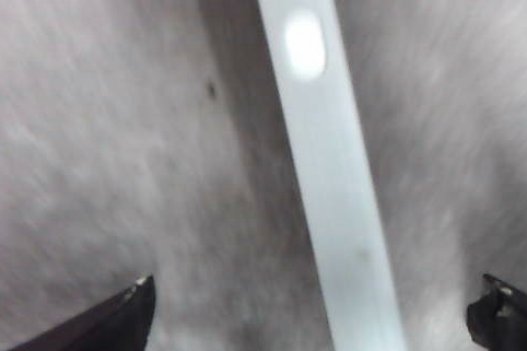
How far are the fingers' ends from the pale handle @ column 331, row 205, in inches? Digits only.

1.1

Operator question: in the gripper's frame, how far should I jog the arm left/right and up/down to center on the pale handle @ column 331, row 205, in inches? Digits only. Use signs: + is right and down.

[0.1, -0.9]

